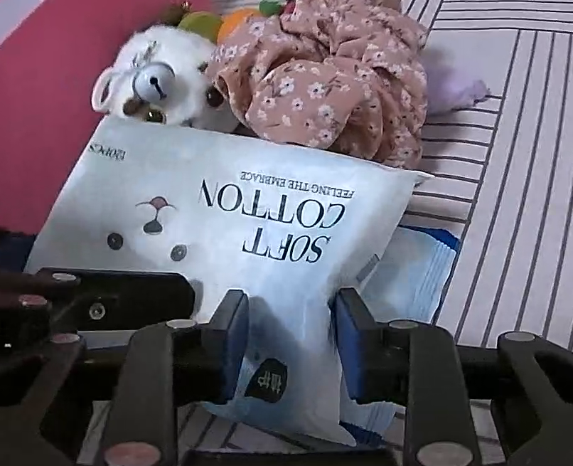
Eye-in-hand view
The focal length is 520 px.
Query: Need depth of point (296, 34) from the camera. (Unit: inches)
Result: About 8.1 inches.
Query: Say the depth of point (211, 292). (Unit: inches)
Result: The camera is 6.3 inches from point (211, 292).
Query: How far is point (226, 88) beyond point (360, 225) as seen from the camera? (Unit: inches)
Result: Roughly 2.7 inches.
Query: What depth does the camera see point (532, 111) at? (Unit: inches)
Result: Roughly 8.5 inches from the viewpoint.
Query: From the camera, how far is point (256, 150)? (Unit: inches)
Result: I'd estimate 6.6 inches.
